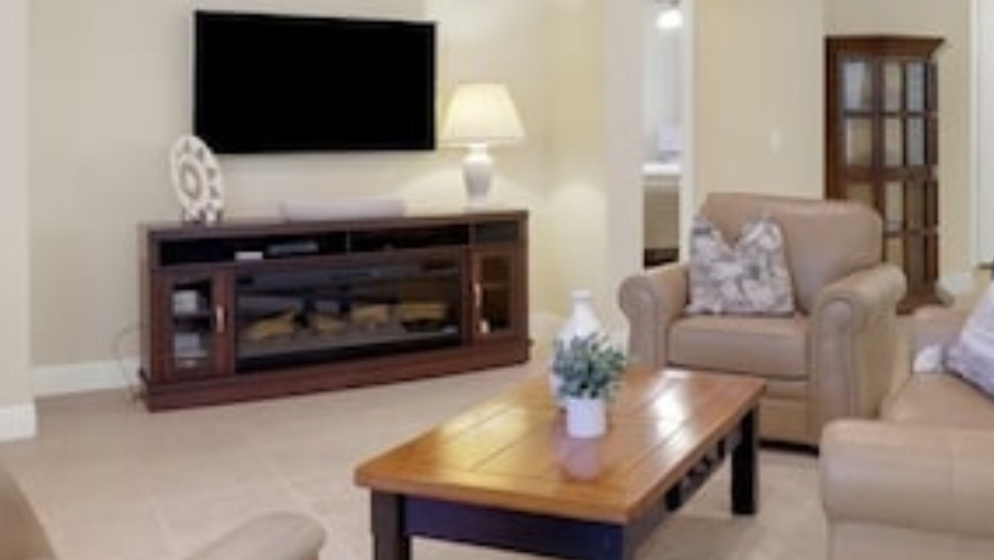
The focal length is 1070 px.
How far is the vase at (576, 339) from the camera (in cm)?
274.2
